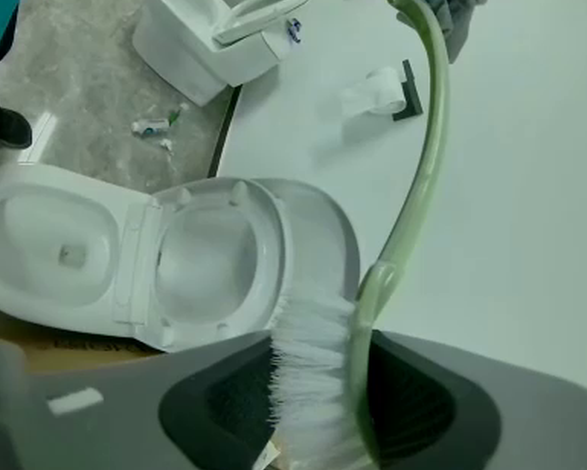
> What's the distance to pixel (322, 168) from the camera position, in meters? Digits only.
0.782
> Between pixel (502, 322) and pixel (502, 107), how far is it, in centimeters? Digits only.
57.1
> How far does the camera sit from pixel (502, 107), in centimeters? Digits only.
41.7
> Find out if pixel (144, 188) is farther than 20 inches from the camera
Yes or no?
yes
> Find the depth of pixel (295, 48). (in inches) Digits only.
35.1
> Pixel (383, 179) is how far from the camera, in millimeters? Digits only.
635
